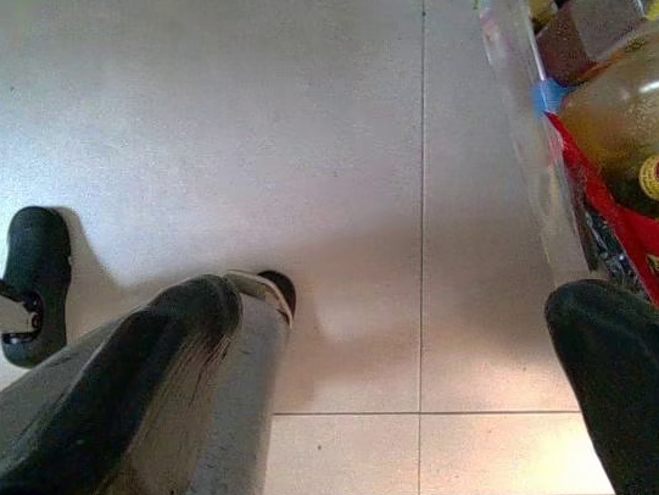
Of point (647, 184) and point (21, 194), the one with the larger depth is point (21, 194).
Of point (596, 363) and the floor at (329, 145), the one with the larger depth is the floor at (329, 145).
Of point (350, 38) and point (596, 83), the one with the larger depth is point (350, 38).
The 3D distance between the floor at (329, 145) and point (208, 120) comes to 6 inches.
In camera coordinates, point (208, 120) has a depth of 25 inches.
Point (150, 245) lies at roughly 25 inches from the camera.
